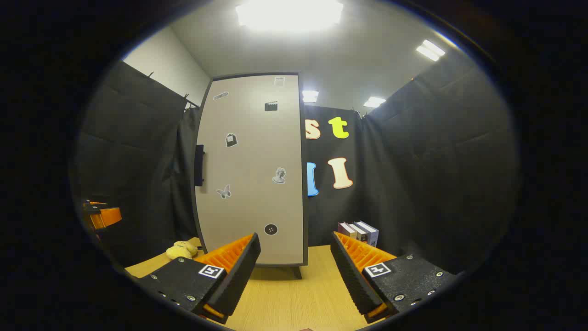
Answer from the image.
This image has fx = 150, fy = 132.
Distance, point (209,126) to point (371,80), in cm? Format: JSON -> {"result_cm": 261.2}
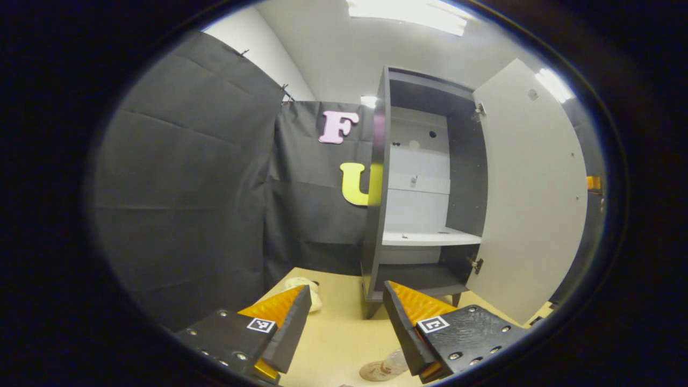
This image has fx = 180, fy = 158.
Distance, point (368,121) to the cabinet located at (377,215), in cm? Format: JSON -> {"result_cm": 112.8}
